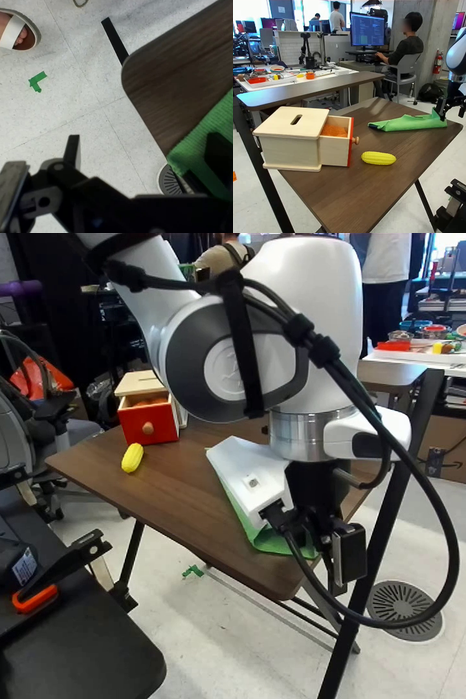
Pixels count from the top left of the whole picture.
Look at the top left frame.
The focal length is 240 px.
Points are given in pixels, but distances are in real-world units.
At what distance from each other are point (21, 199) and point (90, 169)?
0.974 metres

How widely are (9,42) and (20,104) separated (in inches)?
15.48

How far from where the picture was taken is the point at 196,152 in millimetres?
159

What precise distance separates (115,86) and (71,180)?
811 millimetres

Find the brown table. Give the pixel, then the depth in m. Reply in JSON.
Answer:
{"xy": [175, 81], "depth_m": 0.149}

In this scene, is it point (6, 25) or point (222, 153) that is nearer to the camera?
point (222, 153)

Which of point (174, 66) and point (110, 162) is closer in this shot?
point (174, 66)

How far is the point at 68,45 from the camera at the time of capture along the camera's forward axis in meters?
0.849

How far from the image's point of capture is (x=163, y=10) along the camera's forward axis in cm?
75.4

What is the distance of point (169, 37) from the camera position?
0.471ft

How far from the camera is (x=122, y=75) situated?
15.0 centimetres

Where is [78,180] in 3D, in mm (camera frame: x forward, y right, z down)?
(98, -16, 27)

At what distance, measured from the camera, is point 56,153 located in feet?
3.349

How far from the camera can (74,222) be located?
3.82 inches

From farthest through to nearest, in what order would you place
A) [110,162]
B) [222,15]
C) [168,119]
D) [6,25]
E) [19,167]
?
[110,162]
[6,25]
[168,119]
[222,15]
[19,167]

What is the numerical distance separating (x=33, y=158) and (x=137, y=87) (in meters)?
0.984

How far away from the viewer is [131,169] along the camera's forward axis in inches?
40.66

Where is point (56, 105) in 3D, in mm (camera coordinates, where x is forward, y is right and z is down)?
(942, -243, -45)
